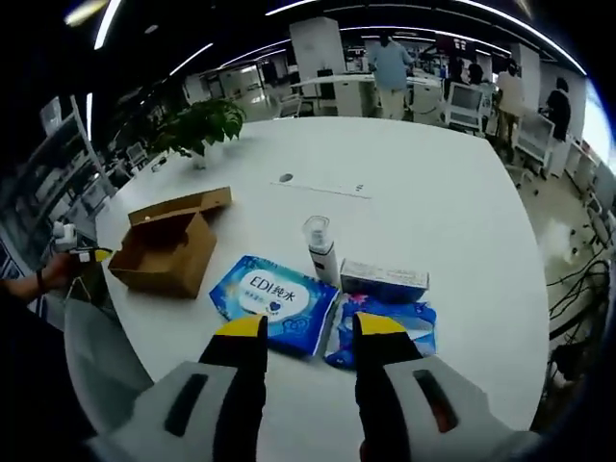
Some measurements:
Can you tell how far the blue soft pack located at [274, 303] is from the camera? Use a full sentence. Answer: Seen from the camera, the blue soft pack located at [274, 303] lies at a depth of 0.260 m.
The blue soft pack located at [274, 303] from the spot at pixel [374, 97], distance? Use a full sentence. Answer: The vector from the blue soft pack located at [274, 303] to the spot at pixel [374, 97] has a length of 3.587 m.
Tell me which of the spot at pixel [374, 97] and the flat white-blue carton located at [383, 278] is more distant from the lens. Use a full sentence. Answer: Between the spot at pixel [374, 97] and the flat white-blue carton located at [383, 278], the one lying at greater depth is the spot at pixel [374, 97].
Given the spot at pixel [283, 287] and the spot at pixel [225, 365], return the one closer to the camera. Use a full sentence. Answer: In the depth comparison of the spot at pixel [283, 287] and the spot at pixel [225, 365], the closer one is the spot at pixel [225, 365].
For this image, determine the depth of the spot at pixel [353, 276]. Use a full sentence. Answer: The camera depth at the spot at pixel [353, 276] is 0.248 m.
